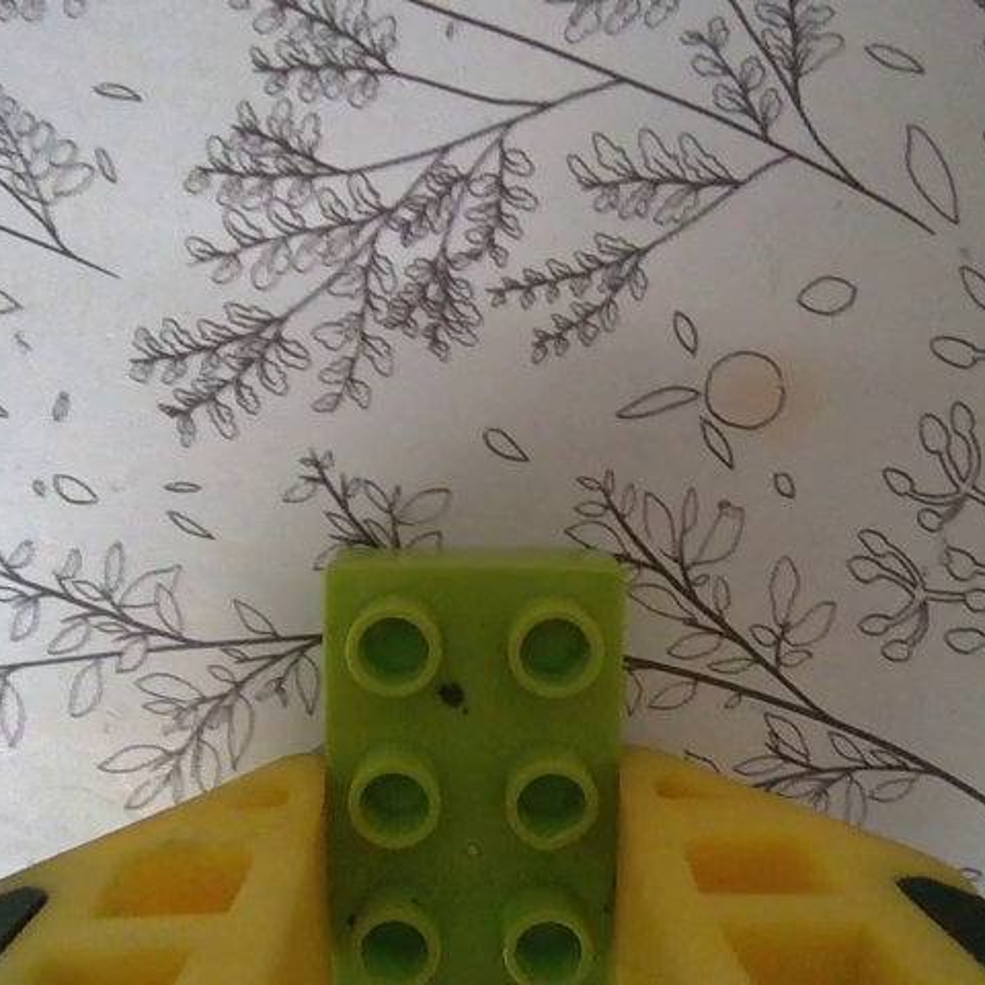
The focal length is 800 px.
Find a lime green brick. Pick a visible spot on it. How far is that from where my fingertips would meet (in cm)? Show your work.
Where the fingertips would meet: pixel (467, 797), depth ≈ 9.3 cm
Lime green brick: pixel (473, 678), depth ≈ 8.2 cm
Forward = object depth − fingertip depth = 8.2 − 9.3 = -1.1 cm
Right of the fingertips ≈ 0.0 cm
Down from the fingertips ≈ -1.7 cm
Distance = √(forward² + right² + down²) = √((-1.1)² + 0.0² + (-1.7)²) = 2.0 cm
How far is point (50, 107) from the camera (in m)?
0.088
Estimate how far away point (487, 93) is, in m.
0.088
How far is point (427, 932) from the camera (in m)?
0.081
